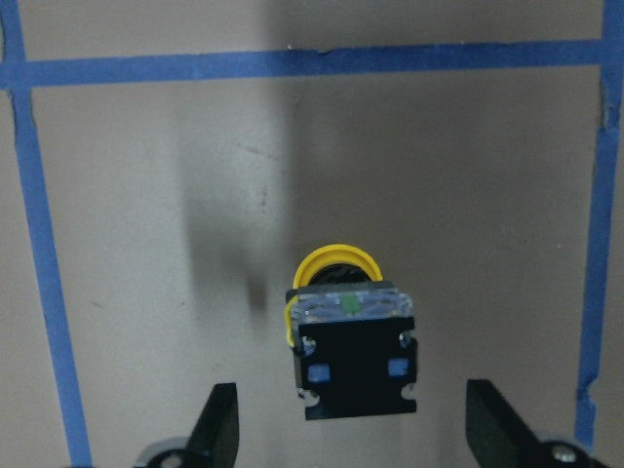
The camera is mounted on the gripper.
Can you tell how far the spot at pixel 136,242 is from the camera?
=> about 7.8 inches
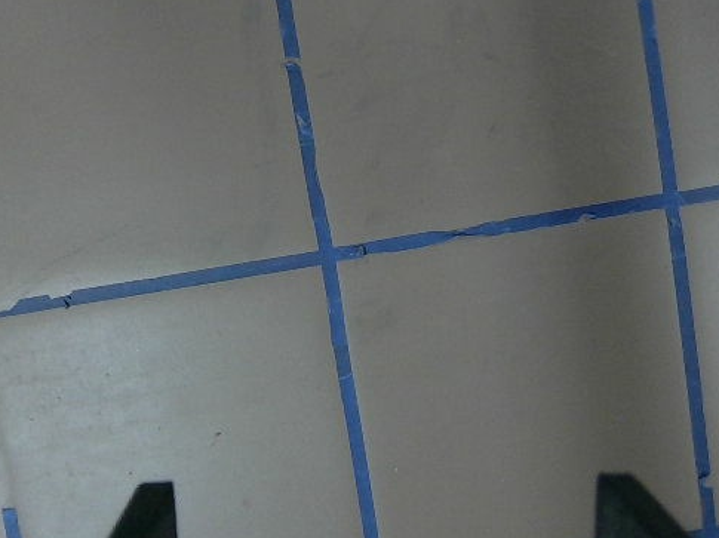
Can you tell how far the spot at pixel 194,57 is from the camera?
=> about 17.7 inches
